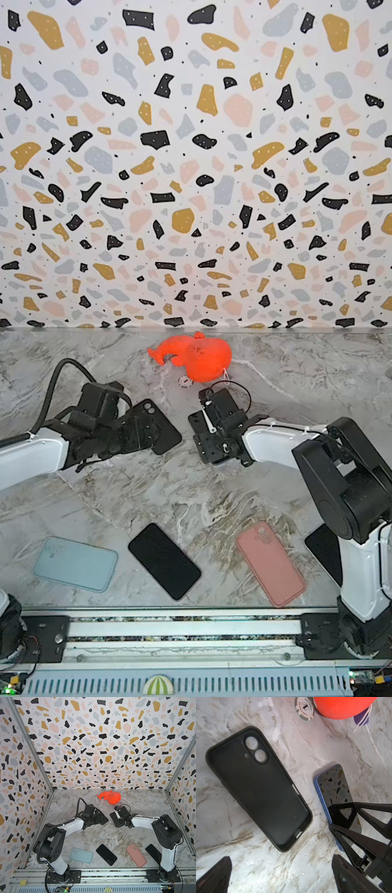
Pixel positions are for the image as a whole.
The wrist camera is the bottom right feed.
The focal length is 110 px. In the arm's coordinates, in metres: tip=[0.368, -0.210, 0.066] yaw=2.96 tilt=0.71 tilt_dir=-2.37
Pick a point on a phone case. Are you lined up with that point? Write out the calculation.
Phone case: pixel (258, 788)
Spot straight below the gripper: (261, 845)
Offset right in the image: about -0.007 m
Offset up in the image: about 0.069 m
Image right, in the arm's axes = (cos(yaw), sin(yaw)) = (cos(2.96), sin(2.96)) = (-0.984, 0.181)
Image up, in the arm's axes = (-sin(yaw), cos(yaw)) = (-0.181, -0.984)
Move = offset right * image right + offset up * image up = -0.007 * (-0.984, 0.181) + 0.069 * (-0.181, -0.984) = (-0.006, -0.069) m
Target = tip + move = (0.368, -0.210) + (-0.006, -0.069) = (0.362, -0.279) m
Length of the move = sqrt((-0.006)^2 + (-0.069)^2) = 0.069 m
Lined up (within 0.02 m)? 0.069 >= 0.02, so no
